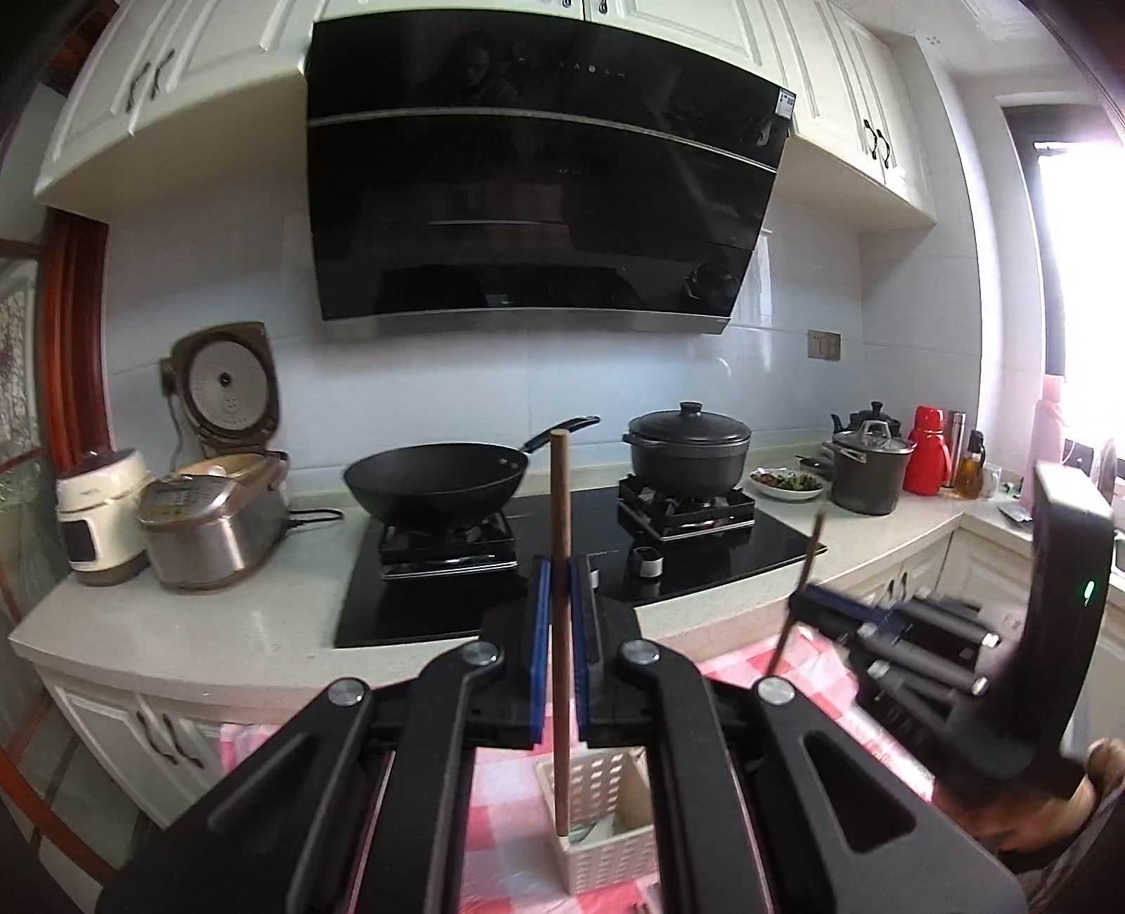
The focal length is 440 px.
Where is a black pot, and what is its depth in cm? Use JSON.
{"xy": [689, 452], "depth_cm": 70.8}
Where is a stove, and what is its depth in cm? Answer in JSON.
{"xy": [404, 595], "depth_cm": 57.9}
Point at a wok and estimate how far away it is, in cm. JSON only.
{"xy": [408, 496], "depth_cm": 57.0}
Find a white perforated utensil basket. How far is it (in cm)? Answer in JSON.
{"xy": [607, 779], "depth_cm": 29.2}
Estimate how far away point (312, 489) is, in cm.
90.3
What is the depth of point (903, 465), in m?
0.748
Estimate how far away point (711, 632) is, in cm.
52.0
